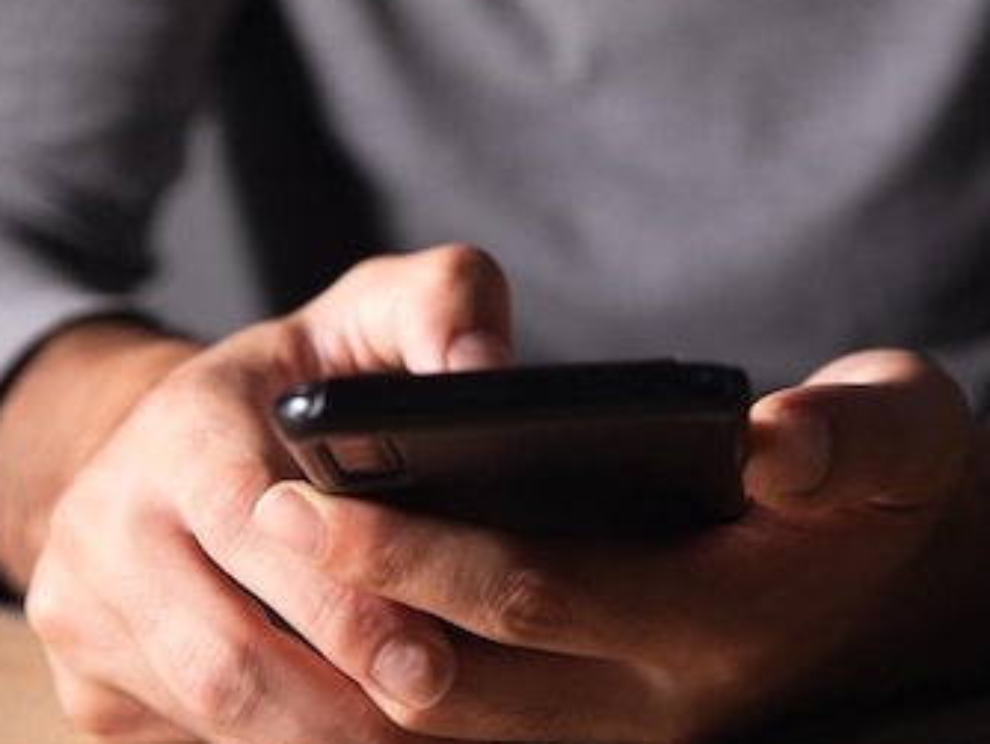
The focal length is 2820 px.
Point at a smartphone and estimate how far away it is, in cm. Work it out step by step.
Position in the image: (535, 443)
Endpoints: (280, 431), (742, 449)
Apparent size = √((742 - 280)² + (449 - 431)²) = 462 px
Actual size ≈ 7.6 cm
Depth = focal length · actual size / apparent size = 2820 · 7.6 / 462 = 46.4 cm
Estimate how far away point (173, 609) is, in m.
0.537
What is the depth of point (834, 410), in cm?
50.2
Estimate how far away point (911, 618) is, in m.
0.566
